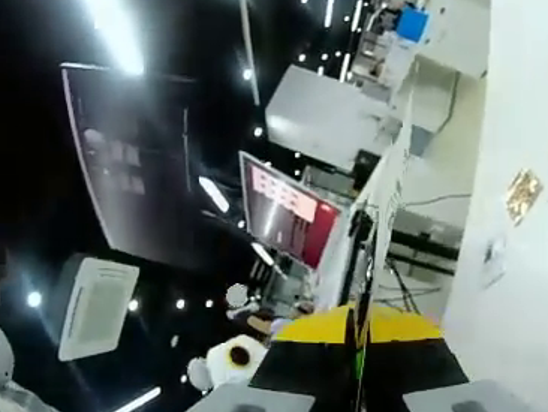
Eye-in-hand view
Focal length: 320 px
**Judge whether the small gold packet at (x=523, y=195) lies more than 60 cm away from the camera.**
no

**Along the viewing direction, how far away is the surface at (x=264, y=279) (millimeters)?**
5199 mm

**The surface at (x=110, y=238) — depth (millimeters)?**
919 mm

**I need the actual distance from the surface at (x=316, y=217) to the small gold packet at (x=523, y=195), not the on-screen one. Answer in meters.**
0.390 m

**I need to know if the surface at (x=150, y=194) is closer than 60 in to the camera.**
yes

